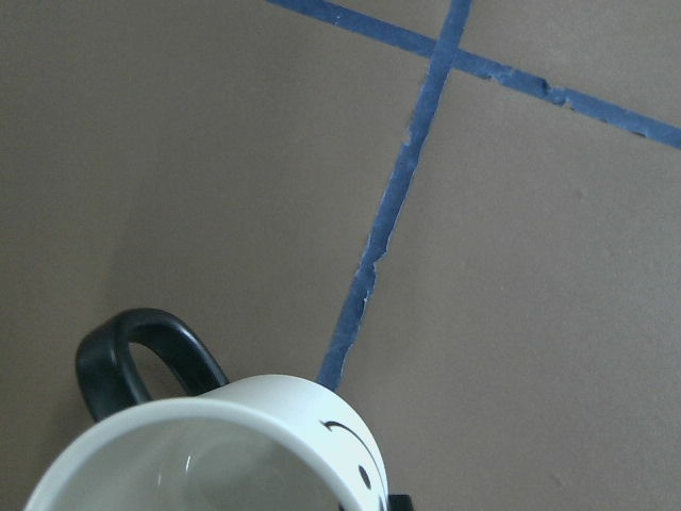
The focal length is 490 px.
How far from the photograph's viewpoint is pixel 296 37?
227 mm

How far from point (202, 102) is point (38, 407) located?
14.8 cm

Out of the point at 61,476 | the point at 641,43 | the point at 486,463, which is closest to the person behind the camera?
the point at 61,476

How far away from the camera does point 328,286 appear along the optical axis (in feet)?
0.711

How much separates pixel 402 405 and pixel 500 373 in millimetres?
45

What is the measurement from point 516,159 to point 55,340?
0.217 meters

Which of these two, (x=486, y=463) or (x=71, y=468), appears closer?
(x=71, y=468)

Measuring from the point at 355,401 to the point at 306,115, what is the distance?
12.9 centimetres

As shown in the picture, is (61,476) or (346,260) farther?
(346,260)

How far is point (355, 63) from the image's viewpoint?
0.227 metres

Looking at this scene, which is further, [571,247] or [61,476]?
[571,247]

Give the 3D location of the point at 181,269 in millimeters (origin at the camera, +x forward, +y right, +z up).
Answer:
(215, -69, -5)

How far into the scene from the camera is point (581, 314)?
0.721 ft

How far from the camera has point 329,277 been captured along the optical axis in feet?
0.712

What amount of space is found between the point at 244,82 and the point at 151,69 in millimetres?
42

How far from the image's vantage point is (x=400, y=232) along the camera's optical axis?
0.722 feet

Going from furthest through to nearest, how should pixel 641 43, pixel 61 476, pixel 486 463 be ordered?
pixel 641 43, pixel 486 463, pixel 61 476

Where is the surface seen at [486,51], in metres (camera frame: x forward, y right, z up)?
(0.230, 0.068, 0.096)

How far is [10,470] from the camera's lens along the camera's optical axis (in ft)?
0.669

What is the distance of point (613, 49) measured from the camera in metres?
0.232

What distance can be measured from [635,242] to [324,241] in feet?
0.464

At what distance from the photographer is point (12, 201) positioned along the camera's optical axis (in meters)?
0.215

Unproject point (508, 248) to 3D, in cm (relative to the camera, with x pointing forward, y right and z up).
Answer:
(22.1, 7.5, 0.4)
